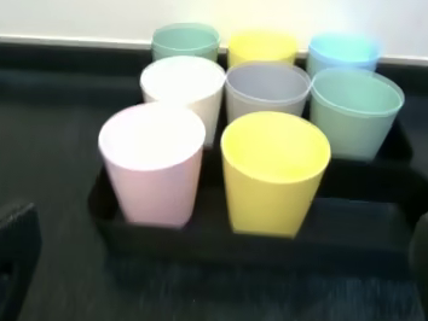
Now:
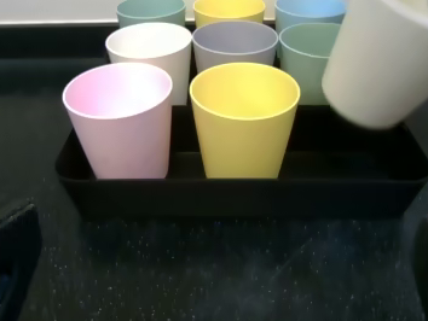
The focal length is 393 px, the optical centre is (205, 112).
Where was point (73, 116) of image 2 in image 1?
[107, 160]
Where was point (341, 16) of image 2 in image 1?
[374, 63]
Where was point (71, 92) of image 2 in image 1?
[107, 135]
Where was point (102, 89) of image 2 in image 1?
[135, 134]
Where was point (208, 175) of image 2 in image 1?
[232, 226]
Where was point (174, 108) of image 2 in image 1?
[204, 152]
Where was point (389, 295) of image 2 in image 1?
out of view
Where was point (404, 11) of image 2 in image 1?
moved
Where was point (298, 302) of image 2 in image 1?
out of view
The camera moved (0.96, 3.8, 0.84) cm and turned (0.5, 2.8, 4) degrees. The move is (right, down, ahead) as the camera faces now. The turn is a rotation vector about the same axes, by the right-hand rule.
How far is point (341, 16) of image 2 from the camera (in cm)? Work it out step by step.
Same point in image 1: (374, 63)
Lens distortion: small
Corrected for the turn = (374, 63) rotated by (-0.5, -2.8, -4) degrees = (348, 57)
Shift in y = 57 - 16 = 41 px
Pixels from centre = 57 - 112 = -55 px
Depth = (focal length * move down - pixels from centre * move ahead) / shift = (393 * 3.8 - (-55) * 0.84) / 41 = (1493.4 - (-46.2)) / 41 = 1539.6 / 41 = 37.6 cm
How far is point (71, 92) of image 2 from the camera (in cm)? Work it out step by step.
Same point in image 1: (107, 135)
Lens distortion: small
Corrected for the turn = (107, 135) rotated by (-0.5, -2.8, -4) degrees = (88, 146)
Shift in y = 146 - 92 = 54 px
Pixels from centre = 146 - 112 = 34 px
Depth = (focal length * move down - pixels from centre * move ahead) / shift = (393 * 3.8 - 34 * 0.84) / 54 = (1493.4 - 28.56) / 54 = 1464.84 / 54 = 27.1 cm
